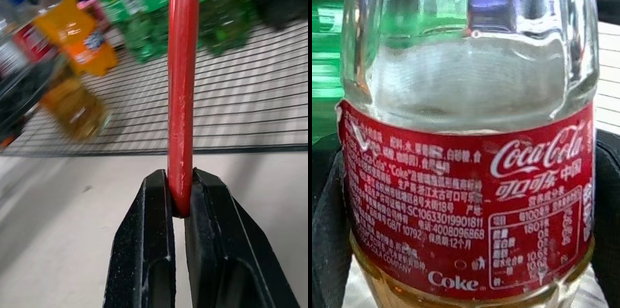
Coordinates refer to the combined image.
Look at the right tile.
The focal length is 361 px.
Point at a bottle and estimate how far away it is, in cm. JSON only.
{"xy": [468, 166], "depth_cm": 5.7}
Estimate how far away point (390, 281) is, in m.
0.07
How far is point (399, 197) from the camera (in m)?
0.06
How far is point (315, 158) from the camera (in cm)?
7.6
